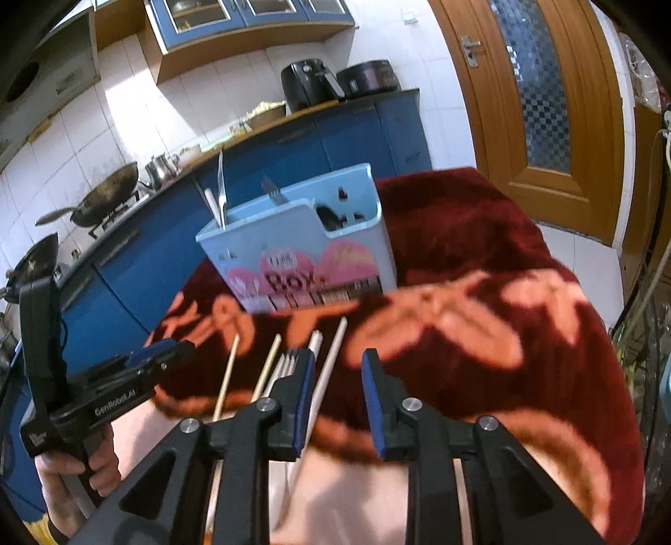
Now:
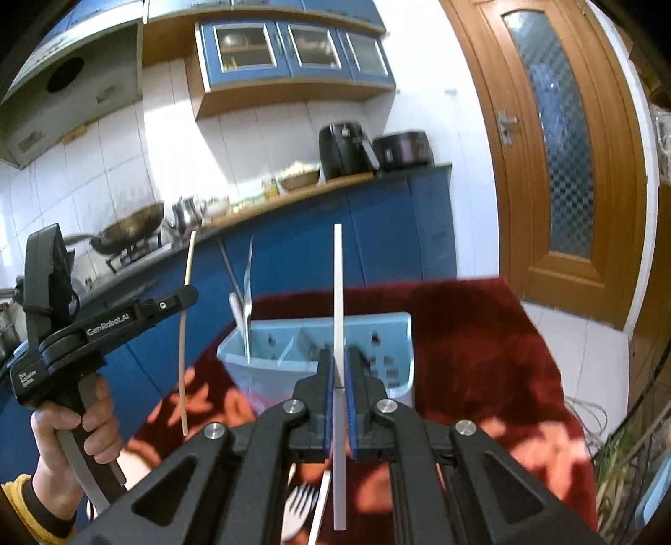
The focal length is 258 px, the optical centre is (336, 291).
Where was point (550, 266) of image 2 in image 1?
[530, 180]
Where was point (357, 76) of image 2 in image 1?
[314, 17]
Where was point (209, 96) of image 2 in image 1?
[166, 58]
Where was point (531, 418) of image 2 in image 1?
[518, 266]
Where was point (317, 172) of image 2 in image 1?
[282, 107]
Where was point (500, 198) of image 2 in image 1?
[471, 116]
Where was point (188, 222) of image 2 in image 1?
[162, 178]
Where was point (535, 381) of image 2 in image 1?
[515, 234]
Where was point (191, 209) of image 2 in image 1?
[164, 165]
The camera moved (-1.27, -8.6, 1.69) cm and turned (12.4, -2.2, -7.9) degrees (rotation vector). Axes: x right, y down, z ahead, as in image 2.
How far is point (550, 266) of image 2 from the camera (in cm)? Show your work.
Same point in image 1: (530, 180)
Lens distortion: too large to triangulate
Depth ≈ 99.0 cm
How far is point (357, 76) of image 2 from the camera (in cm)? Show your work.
Same point in image 1: (314, 17)
Lens distortion: too large to triangulate
Depth ≈ 97.6 cm
